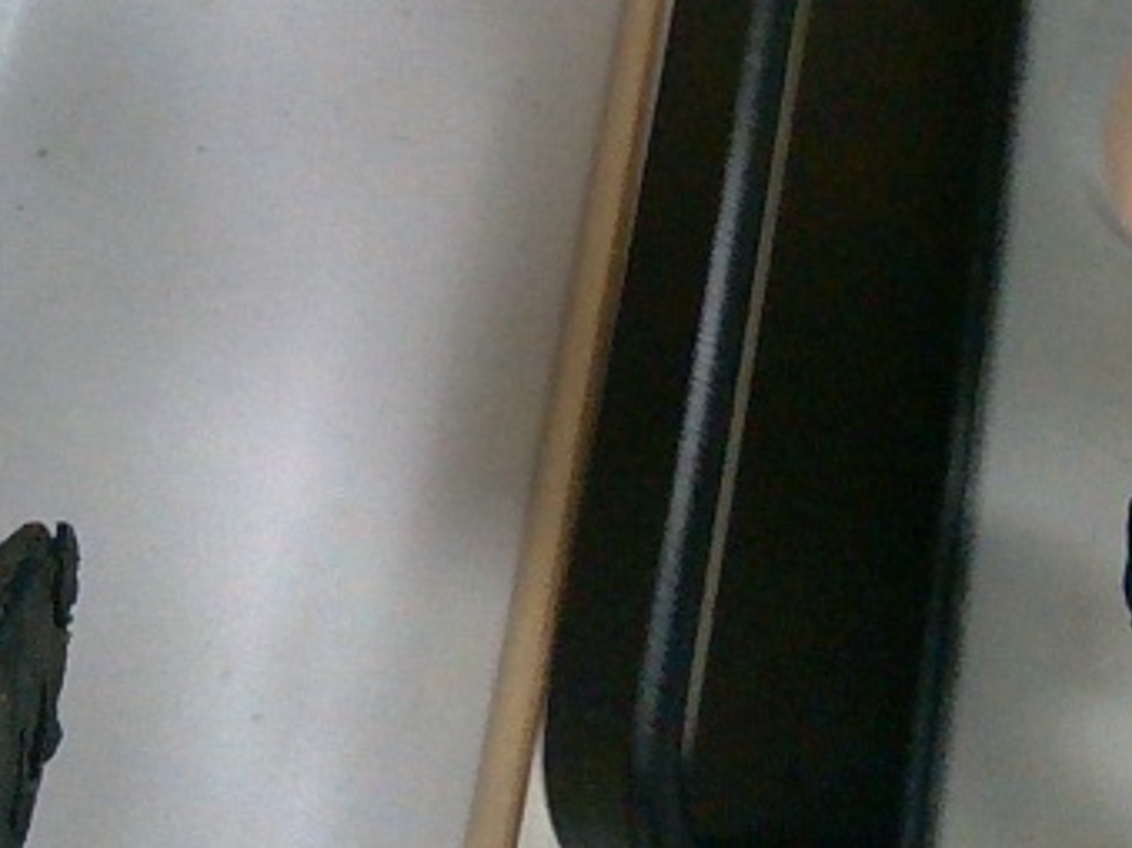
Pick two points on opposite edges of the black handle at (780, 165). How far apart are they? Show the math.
True size ≈ 3.8 cm
Edges: (649, 150), (1001, 192)
Size in pixels = √((1001 - 649)² + (192 - 150)²) = 354 px
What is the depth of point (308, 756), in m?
0.286
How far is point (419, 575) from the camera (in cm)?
30.8
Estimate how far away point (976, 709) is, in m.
0.125
